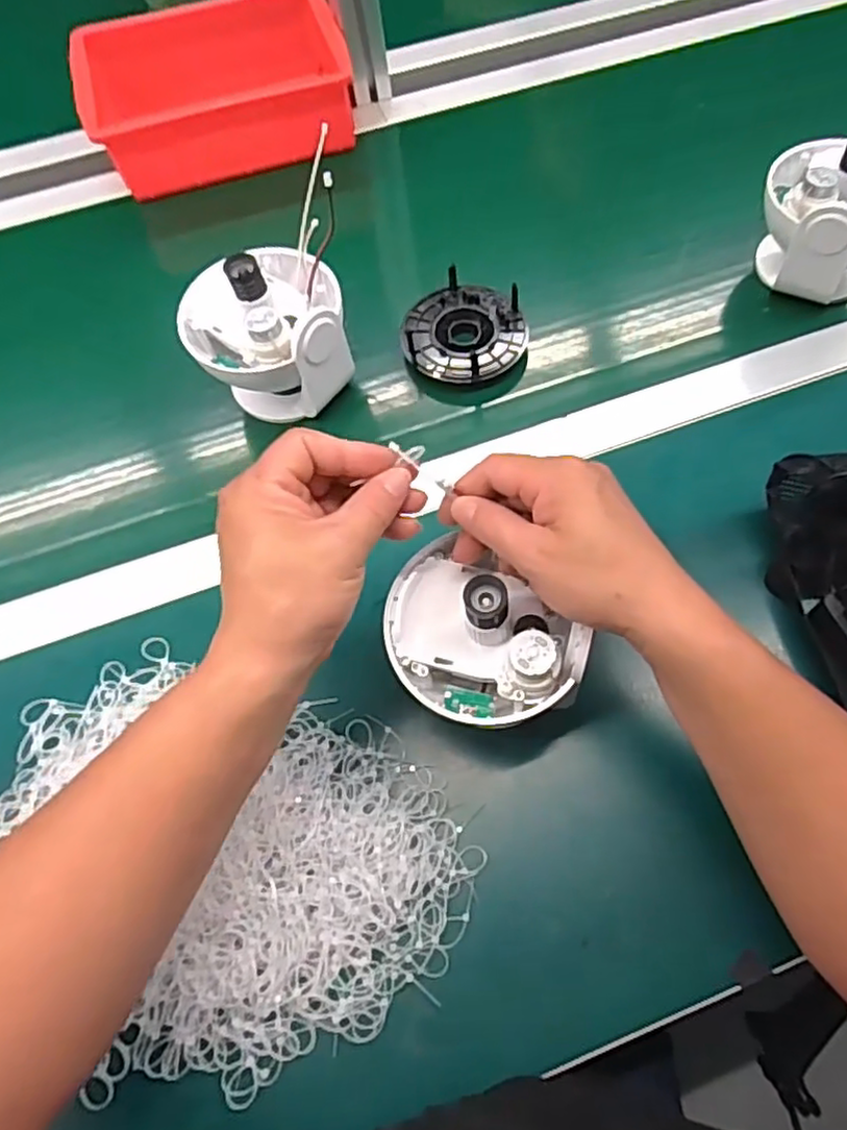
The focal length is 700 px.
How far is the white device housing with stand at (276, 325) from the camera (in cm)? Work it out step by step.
Opposite edges: (177, 334), (346, 334)
Real size ≈ 12.7 cm
Size in the image = 346 - 177 = 169 px
Depth = focal length × real size / size in the image = 700 × 12.7 / 169 = 52.6 cm
